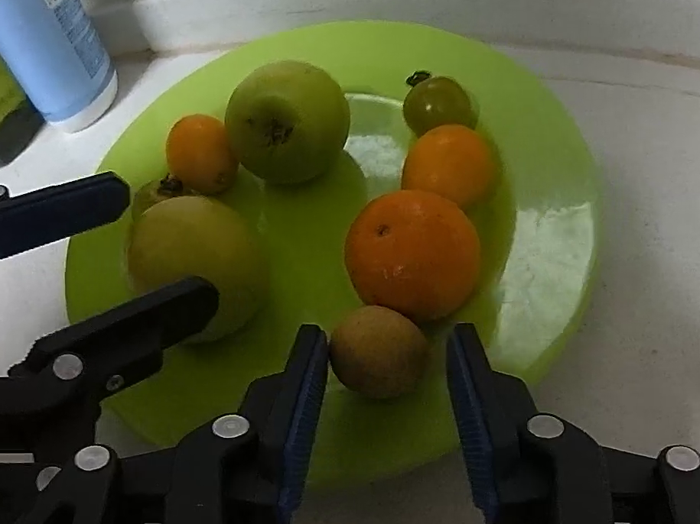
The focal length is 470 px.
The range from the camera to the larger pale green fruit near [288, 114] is 6.7in.
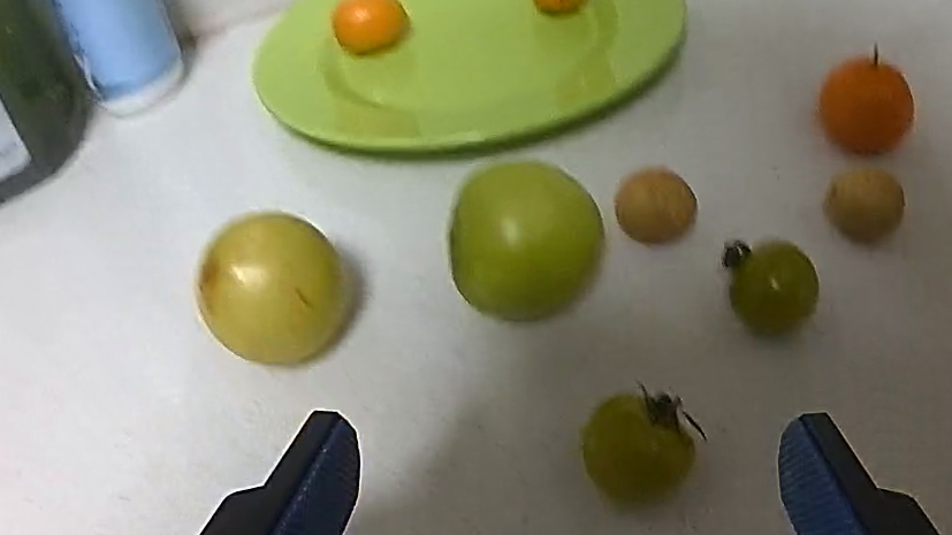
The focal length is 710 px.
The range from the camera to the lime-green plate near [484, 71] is 13.1in.
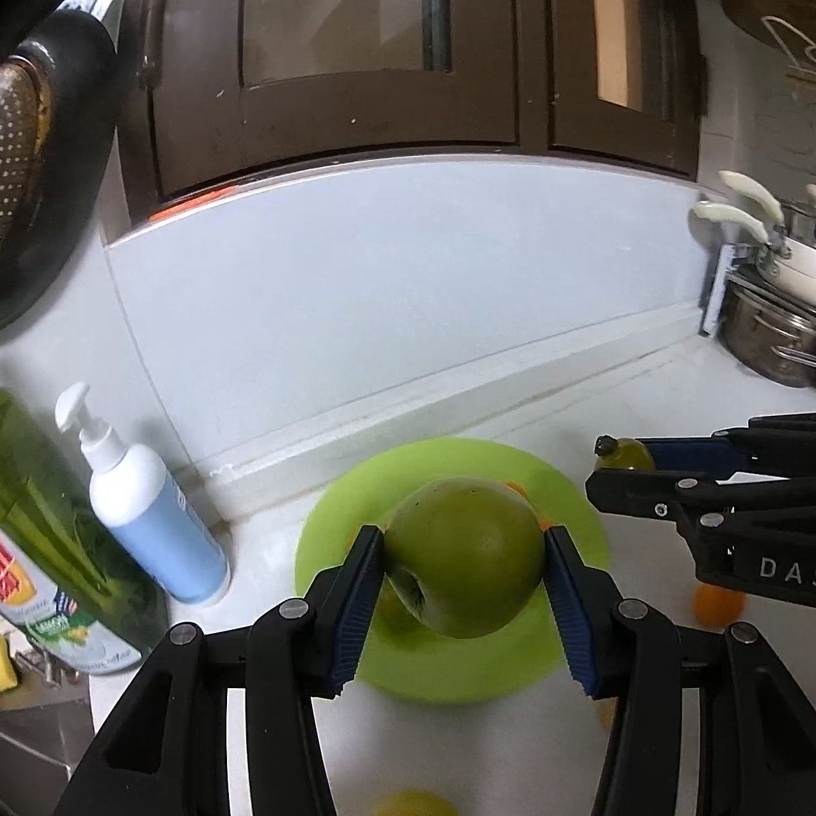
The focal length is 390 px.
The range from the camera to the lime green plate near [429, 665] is 8.1in.
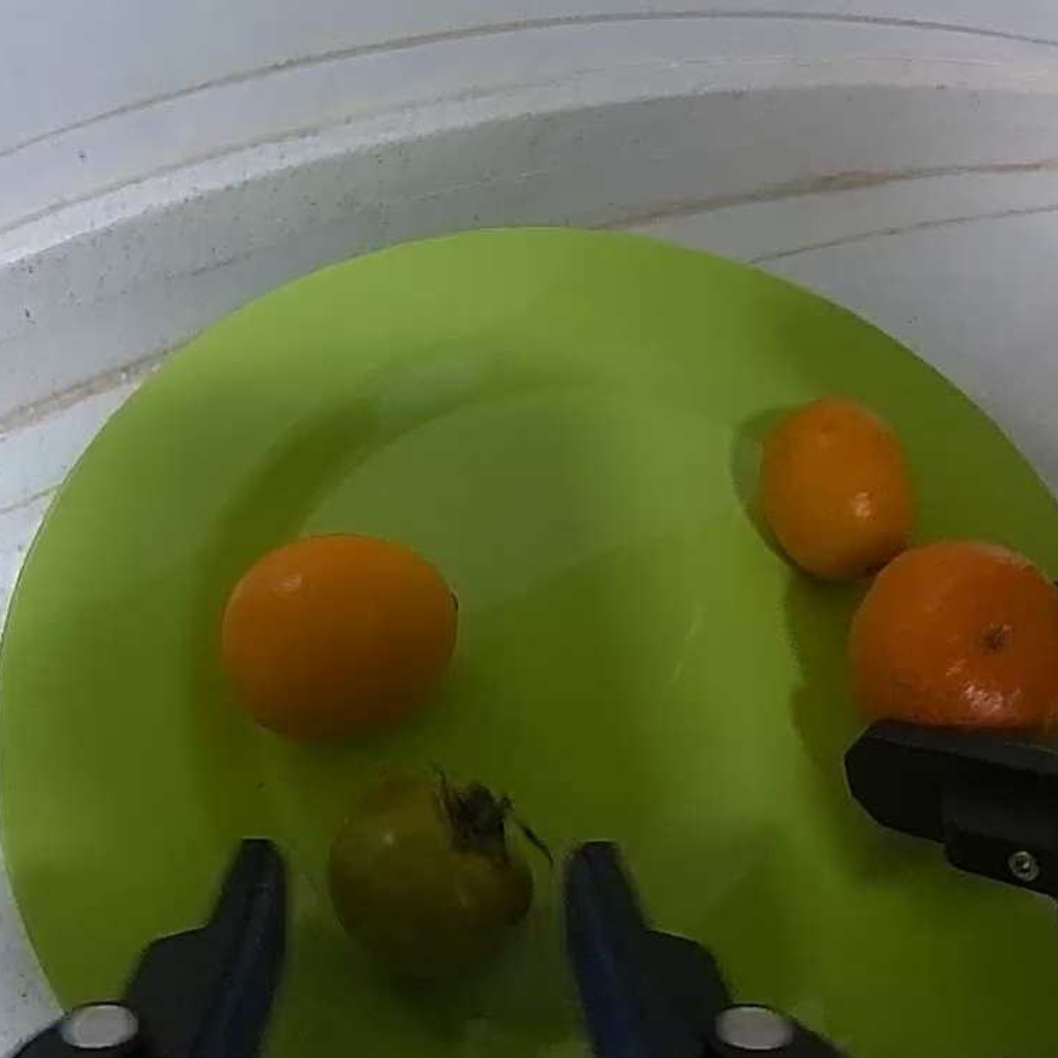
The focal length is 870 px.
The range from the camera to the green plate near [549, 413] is 7.3in.
